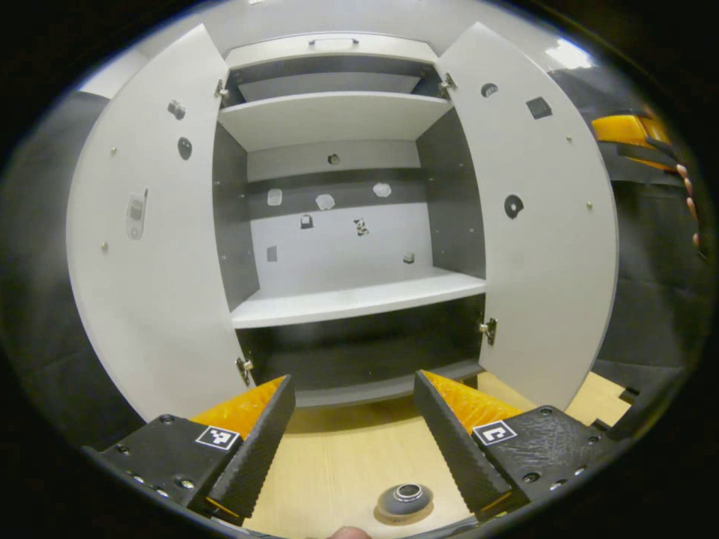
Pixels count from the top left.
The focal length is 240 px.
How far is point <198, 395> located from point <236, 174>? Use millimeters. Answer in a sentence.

They're about 512 mm apart.

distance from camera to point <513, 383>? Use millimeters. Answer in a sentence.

I'd say 298 mm.

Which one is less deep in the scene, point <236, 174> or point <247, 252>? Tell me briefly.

Looks like point <236, 174>.

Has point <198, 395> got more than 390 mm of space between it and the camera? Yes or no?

no

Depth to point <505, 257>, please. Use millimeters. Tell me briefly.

334 mm, roughly.

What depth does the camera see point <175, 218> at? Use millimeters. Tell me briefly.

About 215 mm from the camera.

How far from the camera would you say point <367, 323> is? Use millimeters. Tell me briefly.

Roughly 621 mm.

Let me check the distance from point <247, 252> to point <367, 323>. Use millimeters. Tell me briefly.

Estimated: 370 mm.

